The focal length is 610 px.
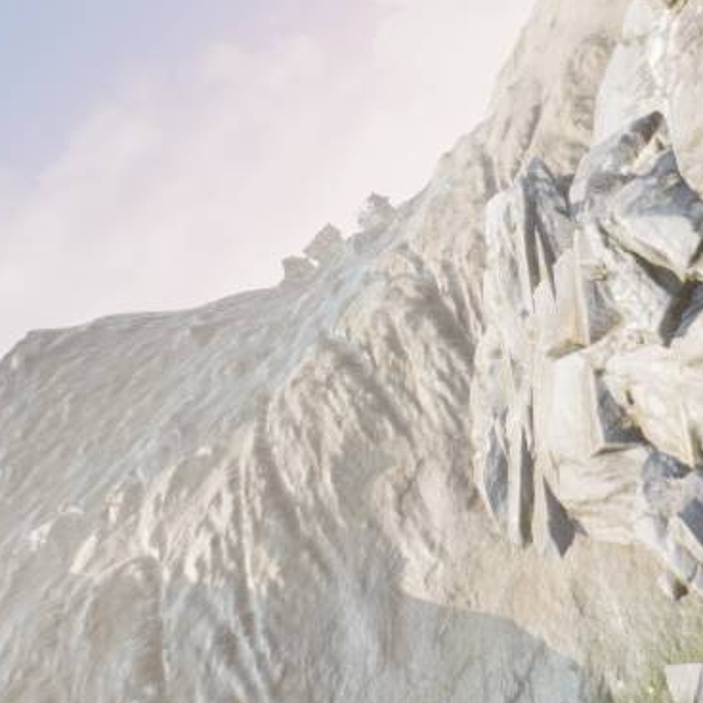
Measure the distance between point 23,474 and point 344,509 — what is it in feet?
210

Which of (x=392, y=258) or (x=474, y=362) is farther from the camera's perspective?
(x=392, y=258)

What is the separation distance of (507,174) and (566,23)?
55.9 ft

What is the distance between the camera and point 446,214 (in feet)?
167

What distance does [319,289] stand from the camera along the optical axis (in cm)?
8064

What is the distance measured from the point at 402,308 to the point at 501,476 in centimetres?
1891

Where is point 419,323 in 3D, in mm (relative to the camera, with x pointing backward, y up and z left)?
(-41787, 2016, -4876)

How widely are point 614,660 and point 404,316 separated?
27.1 m

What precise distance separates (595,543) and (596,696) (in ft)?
17.5

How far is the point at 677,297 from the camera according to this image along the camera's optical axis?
1874cm

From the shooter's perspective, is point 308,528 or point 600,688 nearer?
point 600,688

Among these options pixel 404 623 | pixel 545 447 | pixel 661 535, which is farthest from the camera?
pixel 404 623

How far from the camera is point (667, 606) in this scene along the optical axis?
18.9 metres

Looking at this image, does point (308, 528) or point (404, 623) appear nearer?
point (404, 623)

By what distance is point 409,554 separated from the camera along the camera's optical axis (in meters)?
32.0

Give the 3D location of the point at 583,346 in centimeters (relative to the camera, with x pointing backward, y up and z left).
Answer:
(-2360, 22, -941)

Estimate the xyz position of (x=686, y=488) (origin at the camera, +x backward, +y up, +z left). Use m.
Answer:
(-18.59, -4.34, -10.73)

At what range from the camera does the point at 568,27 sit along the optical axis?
47275 millimetres

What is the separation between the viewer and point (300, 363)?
55.2 metres

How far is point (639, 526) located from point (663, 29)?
17.9 metres

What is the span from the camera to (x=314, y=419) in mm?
45038

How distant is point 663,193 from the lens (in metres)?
19.4

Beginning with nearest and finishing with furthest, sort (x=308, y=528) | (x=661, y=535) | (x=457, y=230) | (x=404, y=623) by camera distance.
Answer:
(x=661, y=535)
(x=404, y=623)
(x=308, y=528)
(x=457, y=230)
